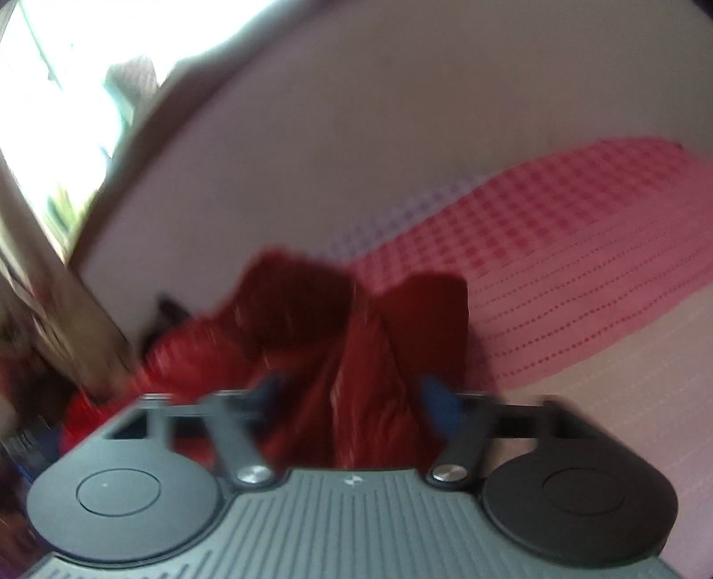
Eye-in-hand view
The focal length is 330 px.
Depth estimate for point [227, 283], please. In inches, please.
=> 23.0
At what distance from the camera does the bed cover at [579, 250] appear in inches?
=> 9.3
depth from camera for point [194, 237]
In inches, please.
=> 21.0
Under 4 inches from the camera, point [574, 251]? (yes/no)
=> no
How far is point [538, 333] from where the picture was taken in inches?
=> 8.5
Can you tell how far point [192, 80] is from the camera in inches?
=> 14.1
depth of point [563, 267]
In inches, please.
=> 9.3
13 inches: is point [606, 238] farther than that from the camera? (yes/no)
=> no
